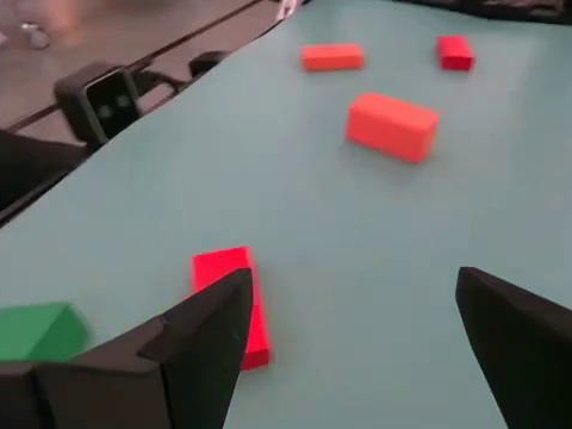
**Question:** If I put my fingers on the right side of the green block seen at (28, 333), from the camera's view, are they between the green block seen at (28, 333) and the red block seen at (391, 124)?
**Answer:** Yes

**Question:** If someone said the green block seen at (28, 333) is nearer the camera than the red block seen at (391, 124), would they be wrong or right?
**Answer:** Right

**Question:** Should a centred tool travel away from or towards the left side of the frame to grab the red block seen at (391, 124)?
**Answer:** Away from

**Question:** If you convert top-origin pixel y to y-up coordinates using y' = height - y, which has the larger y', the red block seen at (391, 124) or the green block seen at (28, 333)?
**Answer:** The red block

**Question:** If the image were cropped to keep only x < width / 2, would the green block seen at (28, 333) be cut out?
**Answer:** No

